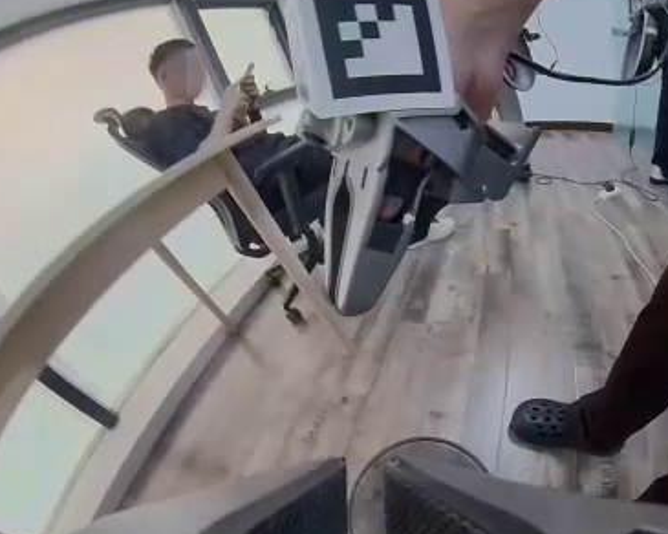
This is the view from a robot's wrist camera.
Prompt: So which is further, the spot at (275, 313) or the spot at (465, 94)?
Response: spot at (275, 313)

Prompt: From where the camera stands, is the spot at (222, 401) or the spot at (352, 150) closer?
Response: spot at (352, 150)

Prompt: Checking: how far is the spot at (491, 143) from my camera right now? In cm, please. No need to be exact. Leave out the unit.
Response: 16

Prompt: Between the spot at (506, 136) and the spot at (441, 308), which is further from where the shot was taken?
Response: spot at (441, 308)

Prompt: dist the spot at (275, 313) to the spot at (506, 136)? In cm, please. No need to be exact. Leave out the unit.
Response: 125

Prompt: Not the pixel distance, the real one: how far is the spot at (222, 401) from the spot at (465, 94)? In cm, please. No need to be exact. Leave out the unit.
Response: 116

